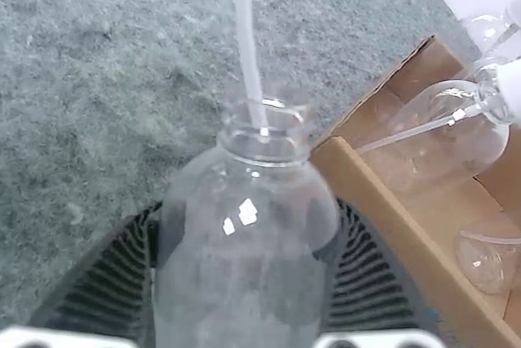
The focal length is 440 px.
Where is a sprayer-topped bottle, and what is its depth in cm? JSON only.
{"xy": [447, 134], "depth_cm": 18.5}
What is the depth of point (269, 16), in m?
0.285
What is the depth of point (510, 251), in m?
0.284
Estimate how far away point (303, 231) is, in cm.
10.7
